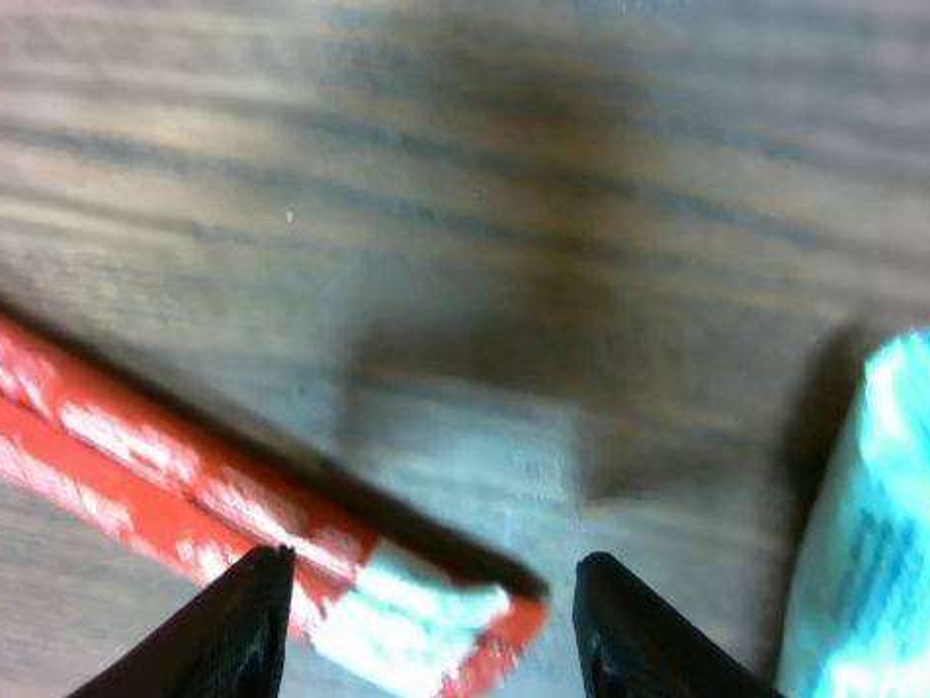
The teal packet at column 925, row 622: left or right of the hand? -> Right
